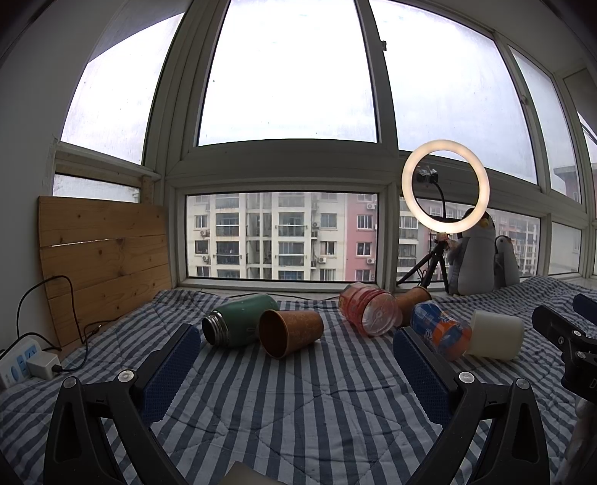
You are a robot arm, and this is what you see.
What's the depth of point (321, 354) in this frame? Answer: about 12.7 in
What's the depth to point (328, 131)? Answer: about 26.1 in
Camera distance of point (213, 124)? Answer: about 26.5 in
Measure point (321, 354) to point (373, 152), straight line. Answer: about 22.3 in
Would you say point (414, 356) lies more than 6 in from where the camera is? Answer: nope
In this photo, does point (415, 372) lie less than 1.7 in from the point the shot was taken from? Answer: nope
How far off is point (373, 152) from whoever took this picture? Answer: about 25.0 in
